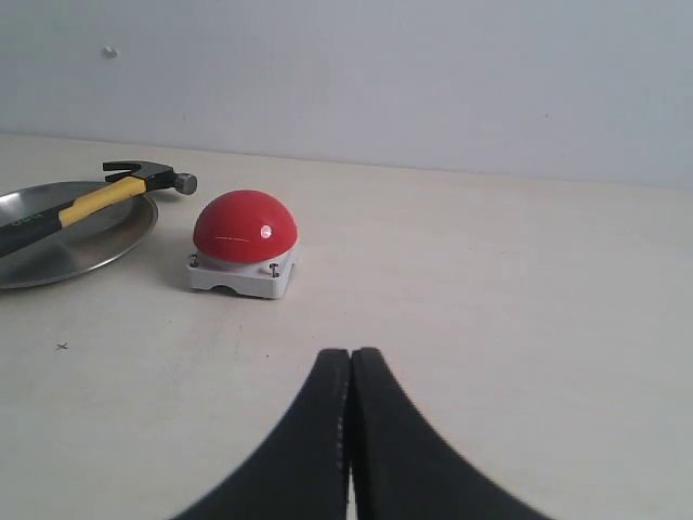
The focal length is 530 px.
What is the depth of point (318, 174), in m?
0.69
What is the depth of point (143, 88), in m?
0.73
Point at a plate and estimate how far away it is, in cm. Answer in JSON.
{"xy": [100, 238], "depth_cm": 54.3}
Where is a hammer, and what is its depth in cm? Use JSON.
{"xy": [138, 178], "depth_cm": 57.5}
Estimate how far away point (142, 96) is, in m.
0.74
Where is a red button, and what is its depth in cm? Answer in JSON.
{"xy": [246, 226], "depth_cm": 45.0}
